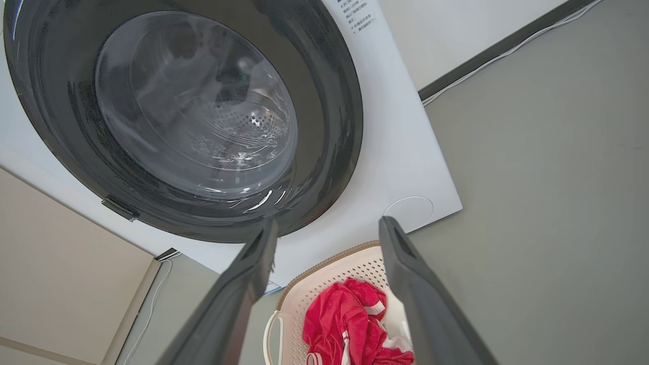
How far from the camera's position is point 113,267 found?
1314 millimetres

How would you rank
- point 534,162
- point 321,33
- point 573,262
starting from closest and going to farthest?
point 321,33
point 573,262
point 534,162

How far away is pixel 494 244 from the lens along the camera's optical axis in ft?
1.616

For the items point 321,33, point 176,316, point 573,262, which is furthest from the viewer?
point 176,316

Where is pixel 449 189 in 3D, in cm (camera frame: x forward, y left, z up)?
(54.4, -27.2, 2.8)

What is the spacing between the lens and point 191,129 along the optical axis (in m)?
0.453

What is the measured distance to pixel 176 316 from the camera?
1.087 meters

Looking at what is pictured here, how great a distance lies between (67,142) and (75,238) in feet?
3.969

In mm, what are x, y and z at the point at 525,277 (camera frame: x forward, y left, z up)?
(427, -349, -131)

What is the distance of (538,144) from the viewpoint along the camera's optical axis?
572 millimetres

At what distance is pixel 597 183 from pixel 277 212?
0.614 meters

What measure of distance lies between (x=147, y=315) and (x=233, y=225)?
3.864 ft

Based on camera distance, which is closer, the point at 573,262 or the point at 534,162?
the point at 573,262

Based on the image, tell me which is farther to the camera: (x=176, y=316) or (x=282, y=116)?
(x=176, y=316)

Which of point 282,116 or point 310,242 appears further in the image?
point 310,242

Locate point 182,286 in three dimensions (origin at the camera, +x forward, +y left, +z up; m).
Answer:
(1.207, 0.703, -0.413)

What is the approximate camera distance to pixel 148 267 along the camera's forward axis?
1459mm

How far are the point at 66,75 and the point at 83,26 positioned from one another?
82mm

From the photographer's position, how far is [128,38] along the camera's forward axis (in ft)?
1.050

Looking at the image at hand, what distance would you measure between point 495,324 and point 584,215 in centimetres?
25.6

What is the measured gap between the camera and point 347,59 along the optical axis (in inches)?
12.42

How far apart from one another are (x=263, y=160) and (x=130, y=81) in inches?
9.29

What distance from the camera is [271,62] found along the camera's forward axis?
33.1cm
